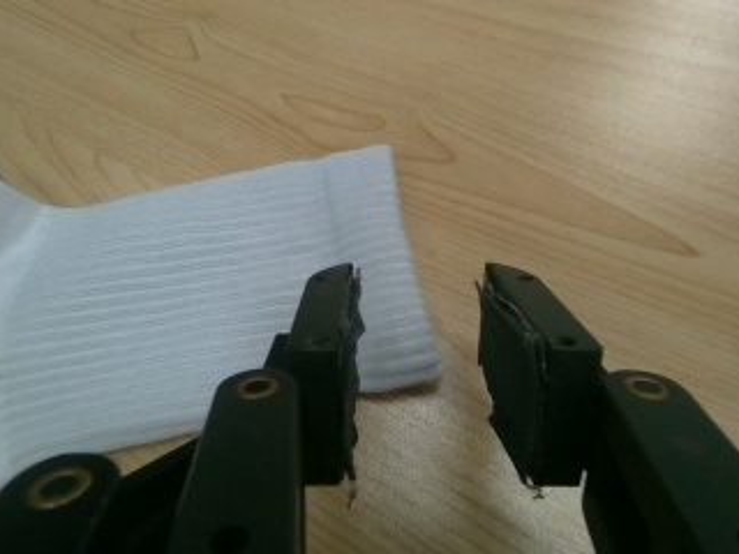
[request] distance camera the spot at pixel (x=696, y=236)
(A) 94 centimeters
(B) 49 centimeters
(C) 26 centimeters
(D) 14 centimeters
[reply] D
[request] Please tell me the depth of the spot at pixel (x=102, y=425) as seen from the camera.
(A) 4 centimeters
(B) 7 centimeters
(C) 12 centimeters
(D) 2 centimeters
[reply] C
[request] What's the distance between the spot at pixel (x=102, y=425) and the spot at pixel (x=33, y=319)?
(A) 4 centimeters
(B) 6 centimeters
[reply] A
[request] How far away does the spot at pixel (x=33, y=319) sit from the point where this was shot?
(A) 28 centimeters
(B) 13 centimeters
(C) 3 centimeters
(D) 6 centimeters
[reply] B
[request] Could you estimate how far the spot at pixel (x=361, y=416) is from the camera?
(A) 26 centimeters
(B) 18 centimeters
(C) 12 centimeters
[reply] C
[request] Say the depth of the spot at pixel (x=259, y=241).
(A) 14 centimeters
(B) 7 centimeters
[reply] A
